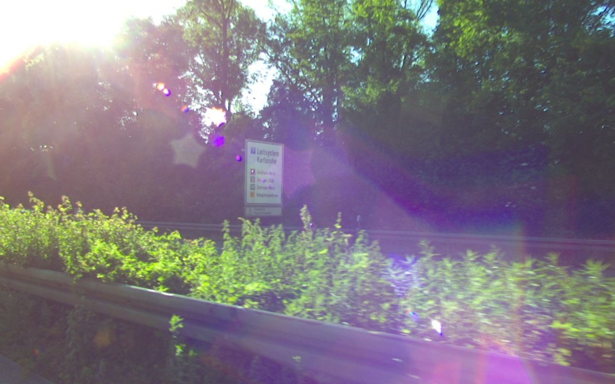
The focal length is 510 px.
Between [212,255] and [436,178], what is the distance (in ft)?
49.9

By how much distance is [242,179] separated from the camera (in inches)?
1052

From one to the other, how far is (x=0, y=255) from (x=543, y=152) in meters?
17.9

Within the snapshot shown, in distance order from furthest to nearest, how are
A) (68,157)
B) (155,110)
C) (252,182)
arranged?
(155,110)
(68,157)
(252,182)

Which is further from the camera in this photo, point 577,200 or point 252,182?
point 252,182

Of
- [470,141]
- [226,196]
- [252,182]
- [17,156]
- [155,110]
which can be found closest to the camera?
[470,141]

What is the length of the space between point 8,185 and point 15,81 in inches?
568

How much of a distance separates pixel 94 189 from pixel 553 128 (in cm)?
3128

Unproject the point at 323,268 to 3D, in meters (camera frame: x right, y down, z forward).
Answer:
(0.43, 2.04, 14.12)

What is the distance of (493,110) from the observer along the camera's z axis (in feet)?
71.8

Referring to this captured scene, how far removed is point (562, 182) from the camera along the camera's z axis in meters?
18.3

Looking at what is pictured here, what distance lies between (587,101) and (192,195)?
20.4 m

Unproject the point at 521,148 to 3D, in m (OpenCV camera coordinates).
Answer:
(7.98, -1.60, 19.55)

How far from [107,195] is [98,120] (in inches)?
383

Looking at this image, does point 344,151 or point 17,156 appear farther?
point 17,156

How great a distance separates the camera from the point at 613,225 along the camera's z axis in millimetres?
17626

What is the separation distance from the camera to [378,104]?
71.0 feet

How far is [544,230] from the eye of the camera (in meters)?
18.4

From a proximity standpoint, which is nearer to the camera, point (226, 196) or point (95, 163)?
point (226, 196)

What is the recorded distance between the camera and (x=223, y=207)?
28.1 metres

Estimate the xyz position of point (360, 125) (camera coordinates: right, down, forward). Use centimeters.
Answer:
(242, -296, 2354)

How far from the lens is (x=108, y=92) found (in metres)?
46.9

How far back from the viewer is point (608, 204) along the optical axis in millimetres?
17404
